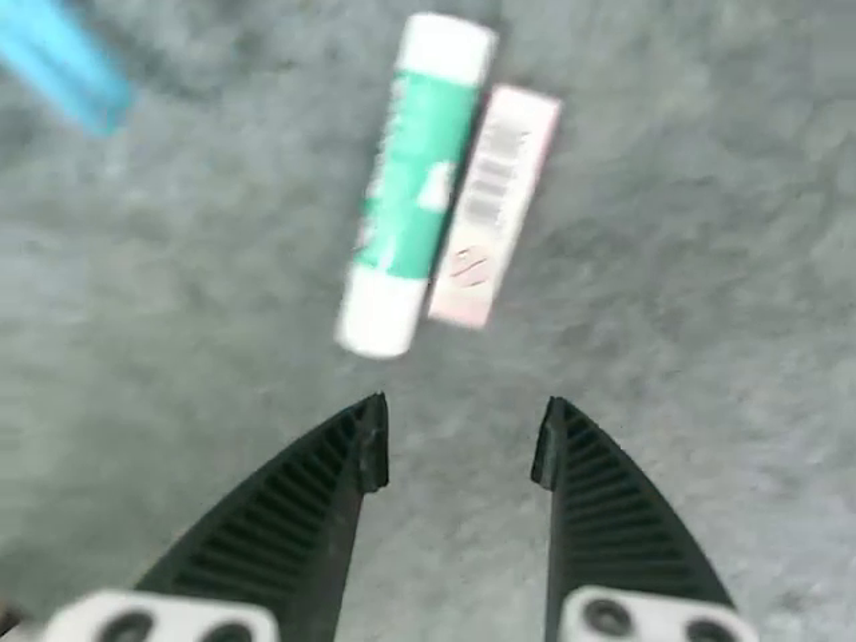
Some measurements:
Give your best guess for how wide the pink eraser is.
0.7 inches

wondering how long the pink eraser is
2.5 inches

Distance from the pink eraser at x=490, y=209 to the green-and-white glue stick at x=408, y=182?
0.9 inches

